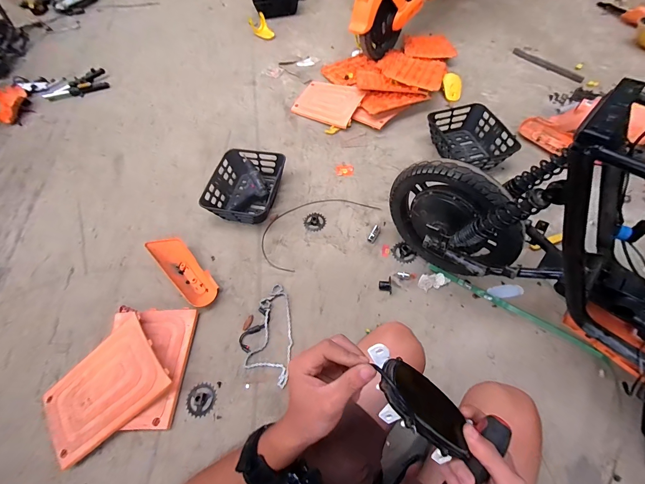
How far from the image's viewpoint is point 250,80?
1.659 meters

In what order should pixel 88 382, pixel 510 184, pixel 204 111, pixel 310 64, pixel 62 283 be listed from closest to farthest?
pixel 510 184
pixel 88 382
pixel 62 283
pixel 204 111
pixel 310 64

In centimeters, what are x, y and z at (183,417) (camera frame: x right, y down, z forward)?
(-39.1, 49.2, 82.7)

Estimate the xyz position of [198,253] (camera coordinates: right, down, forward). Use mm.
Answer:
(-466, 46, 1106)

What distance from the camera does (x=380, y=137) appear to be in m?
1.391

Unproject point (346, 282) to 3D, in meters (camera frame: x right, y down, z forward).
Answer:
(0.080, 0.140, 1.013)

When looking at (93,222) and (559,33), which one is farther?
(559,33)

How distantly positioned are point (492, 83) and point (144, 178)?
179.7 cm

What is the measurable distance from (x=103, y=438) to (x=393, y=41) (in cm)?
218.7

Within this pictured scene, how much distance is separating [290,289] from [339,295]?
167 millimetres

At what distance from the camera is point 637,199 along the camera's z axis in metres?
1.188

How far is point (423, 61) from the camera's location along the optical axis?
5.212ft

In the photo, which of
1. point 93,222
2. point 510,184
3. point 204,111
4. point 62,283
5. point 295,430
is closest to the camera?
point 295,430

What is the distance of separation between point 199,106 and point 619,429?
2.034 m

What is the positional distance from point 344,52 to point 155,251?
1.575 meters

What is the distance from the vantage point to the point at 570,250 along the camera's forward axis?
54.9 cm

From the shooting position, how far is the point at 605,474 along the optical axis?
2.338 ft

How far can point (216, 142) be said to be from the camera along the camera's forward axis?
1426 mm

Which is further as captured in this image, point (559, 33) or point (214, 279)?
point (559, 33)

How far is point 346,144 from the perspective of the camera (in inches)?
54.11

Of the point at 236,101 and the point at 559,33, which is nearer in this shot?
the point at 236,101

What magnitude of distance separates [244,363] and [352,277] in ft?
1.432

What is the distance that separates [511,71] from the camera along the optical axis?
161.2cm
